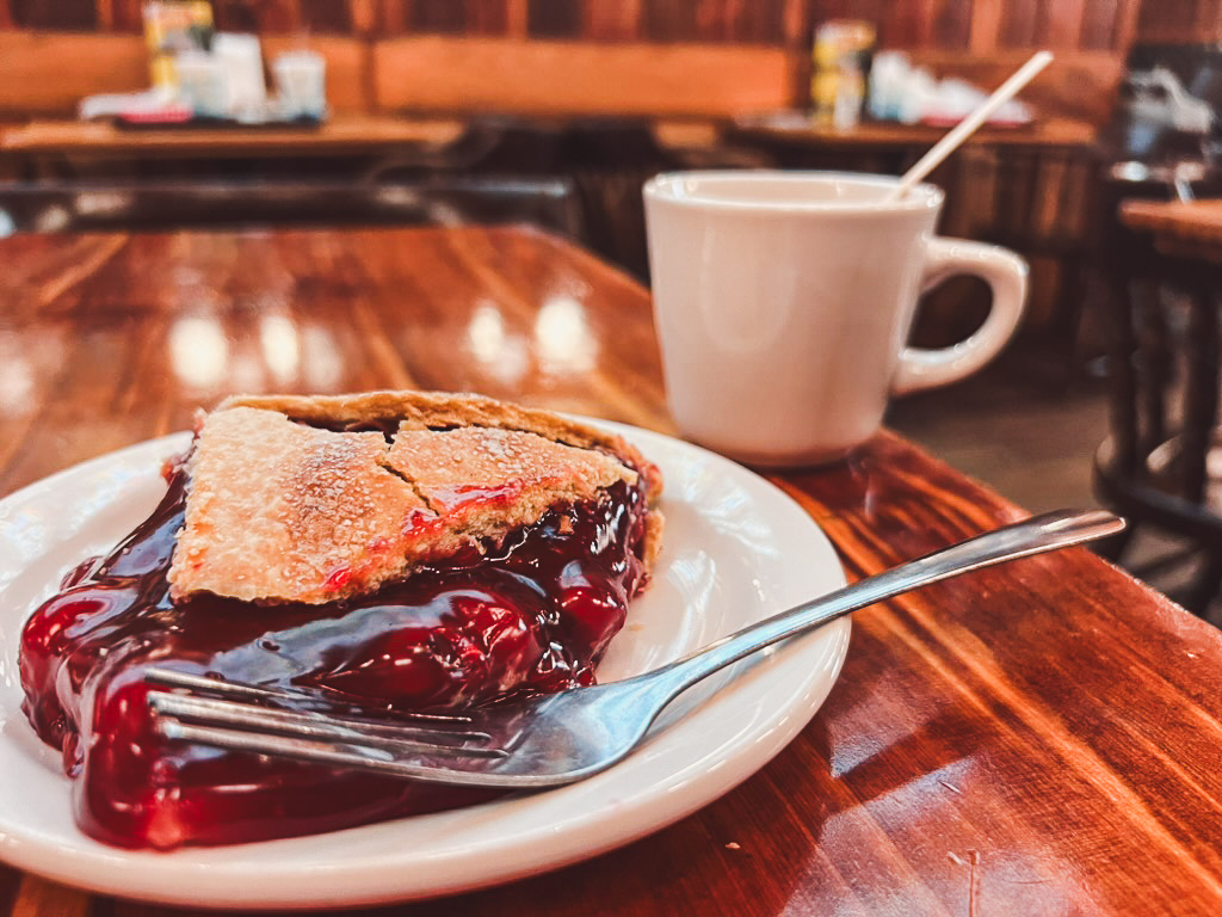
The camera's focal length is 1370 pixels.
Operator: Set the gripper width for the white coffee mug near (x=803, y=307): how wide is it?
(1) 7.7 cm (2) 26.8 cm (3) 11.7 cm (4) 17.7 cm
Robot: 1
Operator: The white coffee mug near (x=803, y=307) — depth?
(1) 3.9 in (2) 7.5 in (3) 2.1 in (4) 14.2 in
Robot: 4
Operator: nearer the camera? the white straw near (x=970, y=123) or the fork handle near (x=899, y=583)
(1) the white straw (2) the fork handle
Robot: 2
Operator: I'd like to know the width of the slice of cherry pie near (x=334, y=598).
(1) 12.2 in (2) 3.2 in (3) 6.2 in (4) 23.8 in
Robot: 2
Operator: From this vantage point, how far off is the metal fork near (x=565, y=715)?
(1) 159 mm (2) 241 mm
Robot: 2
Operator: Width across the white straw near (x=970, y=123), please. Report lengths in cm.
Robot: 0.4 cm
